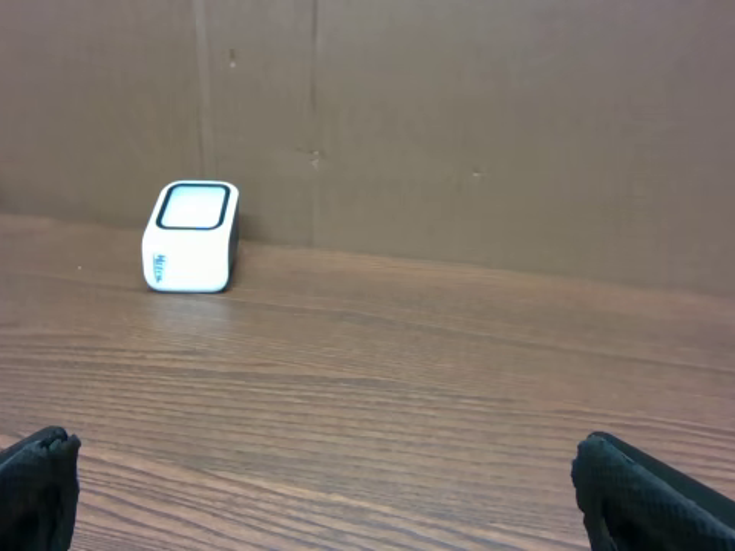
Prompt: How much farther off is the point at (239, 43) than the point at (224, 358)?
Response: 14.2 centimetres

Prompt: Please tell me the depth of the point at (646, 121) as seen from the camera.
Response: 53.6 centimetres

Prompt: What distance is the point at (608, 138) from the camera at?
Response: 54.8 centimetres

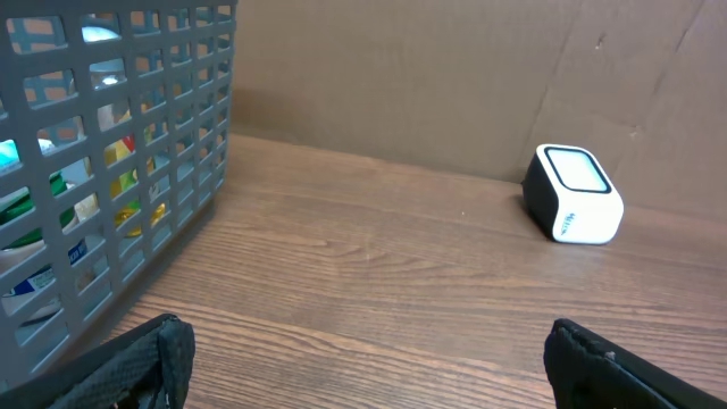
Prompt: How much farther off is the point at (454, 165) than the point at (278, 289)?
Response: 28.6 centimetres

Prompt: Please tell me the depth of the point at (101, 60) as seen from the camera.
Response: 19.1 centimetres

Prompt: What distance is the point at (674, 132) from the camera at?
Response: 54.2 centimetres

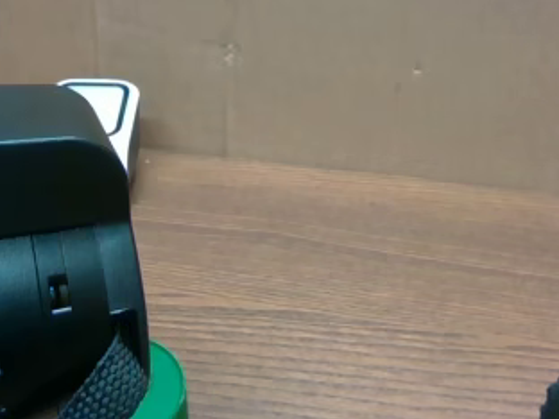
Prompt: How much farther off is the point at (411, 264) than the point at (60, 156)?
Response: 37.5 centimetres

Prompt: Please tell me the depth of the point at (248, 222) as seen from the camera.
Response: 52.1 centimetres

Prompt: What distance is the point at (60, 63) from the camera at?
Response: 64.2 centimetres

